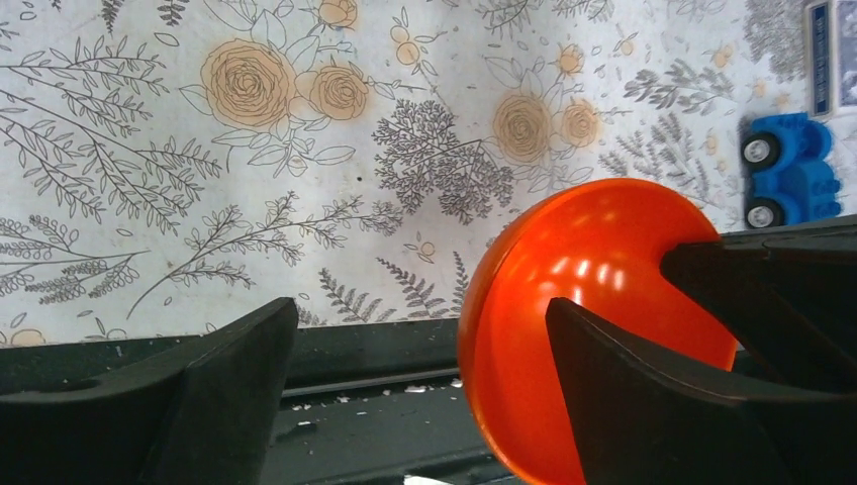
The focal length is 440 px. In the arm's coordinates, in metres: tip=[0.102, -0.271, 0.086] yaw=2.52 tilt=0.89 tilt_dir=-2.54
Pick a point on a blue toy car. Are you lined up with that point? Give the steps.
Blue toy car: at (793, 171)
Spot straight below the gripper: (366, 275)
Offset right in the picture ≈ 0.297 m
Offset up in the picture ≈ 0.064 m
Picture right, in the arm's axes = (cos(yaw), sin(yaw)) = (cos(2.52), sin(2.52)) = (-0.813, 0.582)
Picture up, in the arm's axes = (-sin(yaw), cos(yaw)) = (-0.582, -0.813)
Move = offset right × picture right + offset up × picture up = 0.297 × (-0.813, 0.582) + 0.064 × (-0.582, -0.813) = (-0.279, 0.121) m
Goal = tip + move = (0.102, -0.271) + (-0.279, 0.121) = (-0.177, -0.150) m
Distance to move = √((-0.279)² + 0.121²) = 0.304 m
Lined up (within 0.02 m)? 0.304 ≥ 0.02, so no
